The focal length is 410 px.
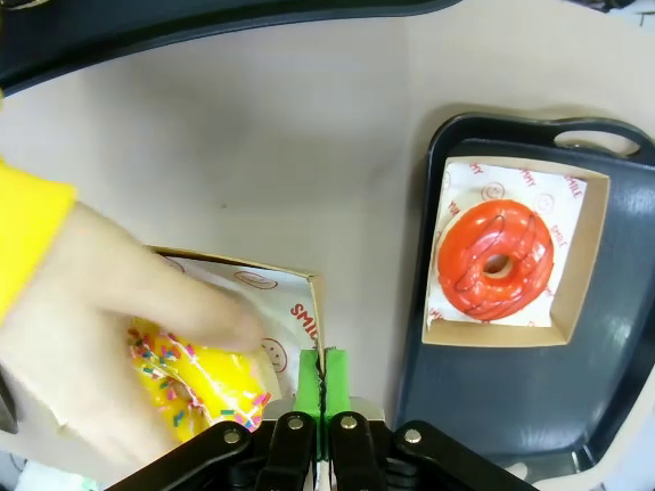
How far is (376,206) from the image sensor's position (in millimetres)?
309

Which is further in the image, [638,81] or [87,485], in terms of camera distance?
[87,485]

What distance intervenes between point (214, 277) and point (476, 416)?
13.35 inches

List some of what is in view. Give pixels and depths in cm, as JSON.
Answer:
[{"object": "yellow sprinkled donut", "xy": [211, 383], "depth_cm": 16.8}]

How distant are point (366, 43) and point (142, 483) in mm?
280

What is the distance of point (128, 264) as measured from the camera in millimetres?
134

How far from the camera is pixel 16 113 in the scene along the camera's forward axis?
0.928 feet

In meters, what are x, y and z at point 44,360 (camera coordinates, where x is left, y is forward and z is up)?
(0.104, 0.123, -0.041)

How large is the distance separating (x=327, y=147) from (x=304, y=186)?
0.110 feet

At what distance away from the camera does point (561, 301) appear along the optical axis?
0.310 m

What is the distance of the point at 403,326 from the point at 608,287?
201mm

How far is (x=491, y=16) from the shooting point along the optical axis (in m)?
0.252

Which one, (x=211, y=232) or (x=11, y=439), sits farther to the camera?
(x=11, y=439)

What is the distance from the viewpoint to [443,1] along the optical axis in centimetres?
24.3

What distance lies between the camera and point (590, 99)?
0.268m

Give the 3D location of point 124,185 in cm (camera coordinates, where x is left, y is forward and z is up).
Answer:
(16.5, 30.8, 5.1)

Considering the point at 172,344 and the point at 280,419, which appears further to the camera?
the point at 172,344

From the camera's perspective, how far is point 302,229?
31.8 centimetres
